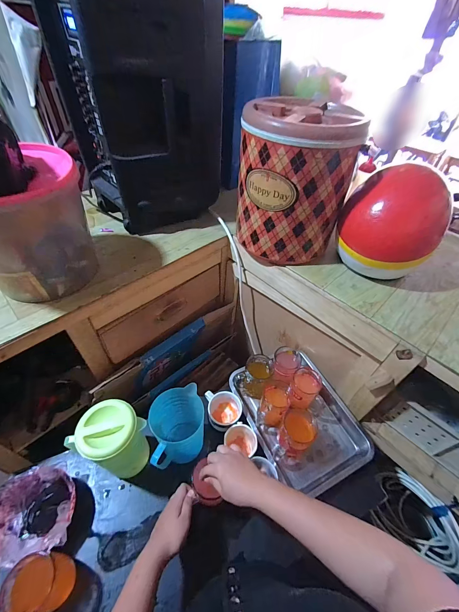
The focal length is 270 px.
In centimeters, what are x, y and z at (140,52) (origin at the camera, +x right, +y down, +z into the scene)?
(-17.8, -50.6, 54.1)

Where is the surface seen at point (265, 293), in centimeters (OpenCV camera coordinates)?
(10.9, -3.8, 82.9)

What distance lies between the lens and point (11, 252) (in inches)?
19.96

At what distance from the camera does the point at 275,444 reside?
2.257ft

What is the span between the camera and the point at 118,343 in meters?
0.707

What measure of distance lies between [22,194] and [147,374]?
1.883ft

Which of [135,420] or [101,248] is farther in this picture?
[101,248]

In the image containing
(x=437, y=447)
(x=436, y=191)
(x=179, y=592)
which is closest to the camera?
(x=179, y=592)

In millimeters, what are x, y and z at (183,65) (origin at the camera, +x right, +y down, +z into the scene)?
(-95, -501, 564)

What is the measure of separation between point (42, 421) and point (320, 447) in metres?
0.742

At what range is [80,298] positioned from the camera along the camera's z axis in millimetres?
619

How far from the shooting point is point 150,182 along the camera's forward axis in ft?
2.277

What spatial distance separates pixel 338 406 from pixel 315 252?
42.8 cm

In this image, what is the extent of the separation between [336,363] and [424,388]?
25.0cm

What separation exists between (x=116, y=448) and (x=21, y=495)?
26.1 cm

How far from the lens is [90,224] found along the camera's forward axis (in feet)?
2.719

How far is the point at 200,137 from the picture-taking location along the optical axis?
680 mm

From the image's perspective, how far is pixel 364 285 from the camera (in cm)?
67.7

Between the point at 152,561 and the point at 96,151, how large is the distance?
0.926 m

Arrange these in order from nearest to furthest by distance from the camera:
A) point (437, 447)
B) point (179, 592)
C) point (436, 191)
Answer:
point (179, 592) < point (436, 191) < point (437, 447)

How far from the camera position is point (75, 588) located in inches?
20.11

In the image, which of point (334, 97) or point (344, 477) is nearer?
point (344, 477)
